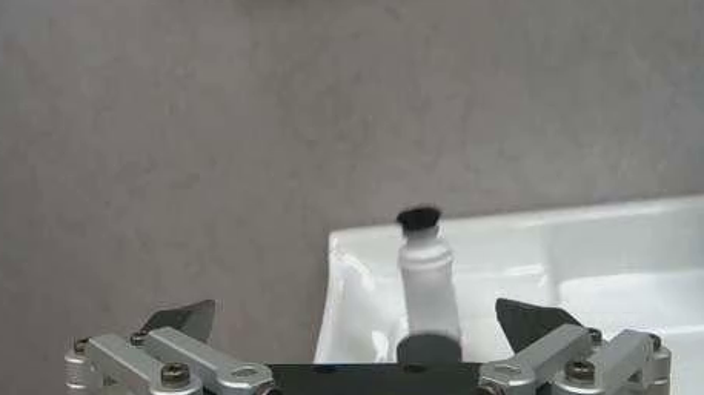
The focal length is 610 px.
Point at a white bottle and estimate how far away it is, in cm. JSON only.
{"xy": [423, 255], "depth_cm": 42.4}
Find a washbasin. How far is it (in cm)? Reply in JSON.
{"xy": [627, 265], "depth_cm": 59.0}
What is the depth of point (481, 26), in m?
0.567
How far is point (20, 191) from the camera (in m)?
0.657
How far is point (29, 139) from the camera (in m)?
0.639
